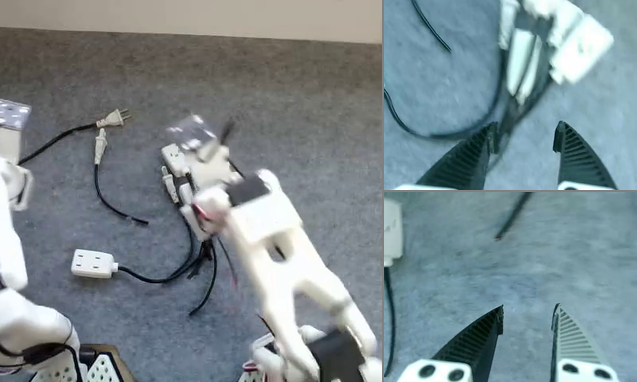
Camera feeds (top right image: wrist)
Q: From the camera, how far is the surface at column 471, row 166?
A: 0.090m
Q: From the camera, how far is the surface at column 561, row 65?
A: 0.166m
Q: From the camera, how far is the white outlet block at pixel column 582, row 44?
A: 0.161m
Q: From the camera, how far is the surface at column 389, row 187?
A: 0.202m
